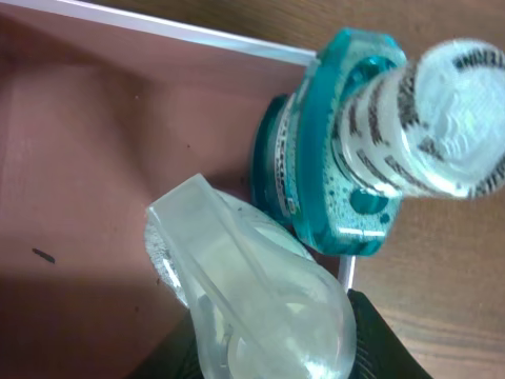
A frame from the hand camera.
Query: Camera view: the blue Listerine bottle at pixel (391, 130) left or right of the gripper?
(A) left (B) right
Result: B
Query: How far is the blue Listerine bottle at pixel (391, 130) from where the picture was taken?
(A) 122 mm (B) 37 mm (C) 68 mm
Result: C
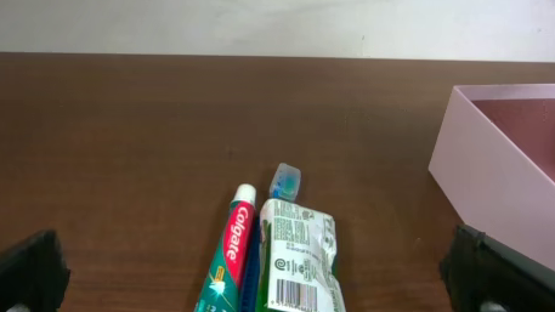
Query: Camera view: the box at pixel (520, 132) left or right of the gripper?
(A) right (B) left
Result: A
Query: How far is the box at pixel (520, 132) from where the picture was taken?
(A) 368 mm (B) 175 mm
Result: A
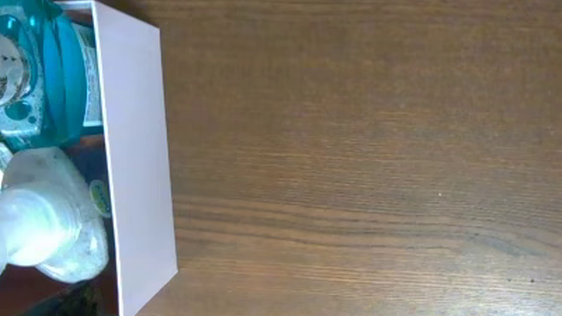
Query: Camera view: the teal mouthwash bottle at pixel (13, 69) left or right of the gripper?
(A) left (B) right
Result: A
Query: How far is the teal mouthwash bottle at pixel (13, 69) from where the picture was taken?
(A) 922 mm (B) 427 mm (C) 198 mm (D) 1990 mm
Result: C
